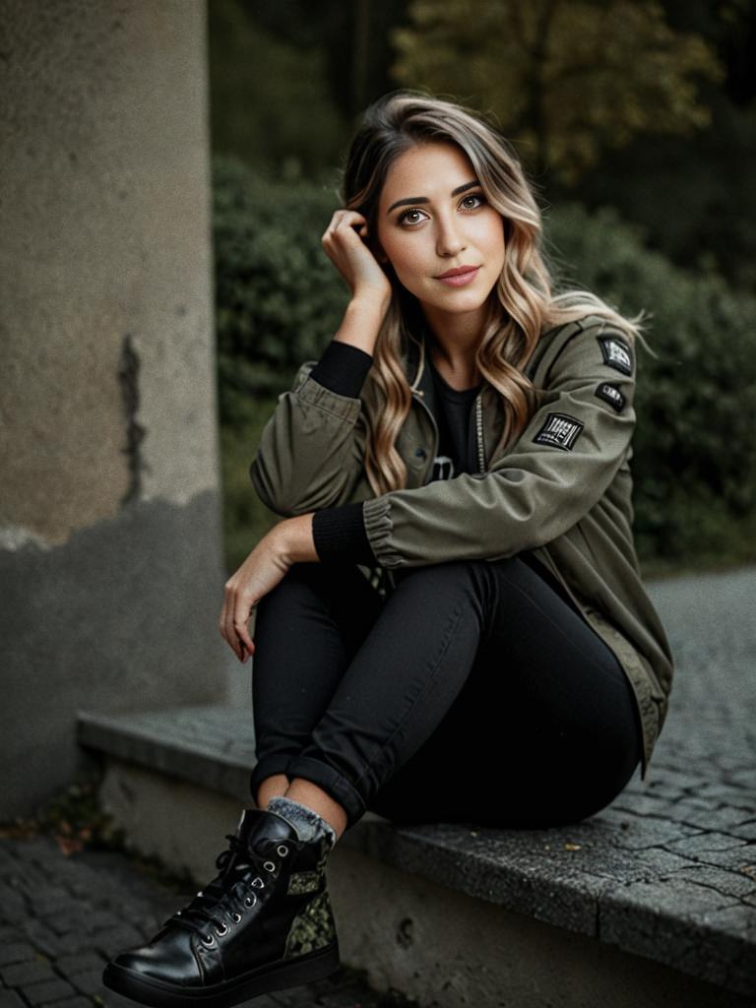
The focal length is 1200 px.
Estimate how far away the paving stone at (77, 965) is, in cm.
285.2
